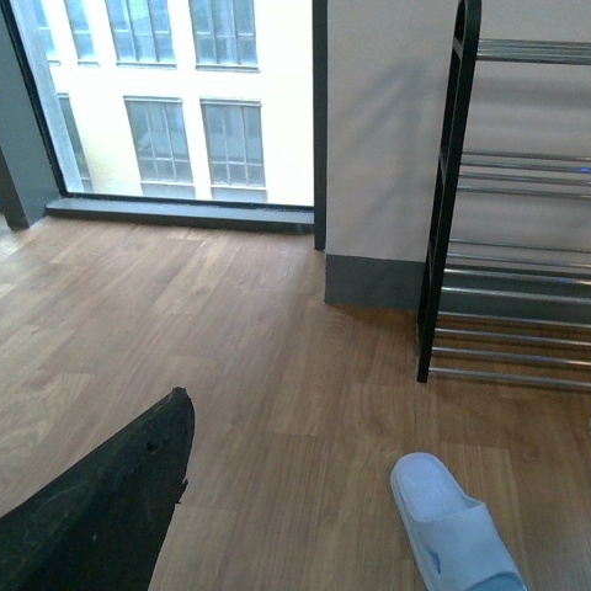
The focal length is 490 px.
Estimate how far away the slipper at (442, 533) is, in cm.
57.8
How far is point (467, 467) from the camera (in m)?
0.689
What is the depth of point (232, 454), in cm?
70.3
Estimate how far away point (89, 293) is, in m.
1.080
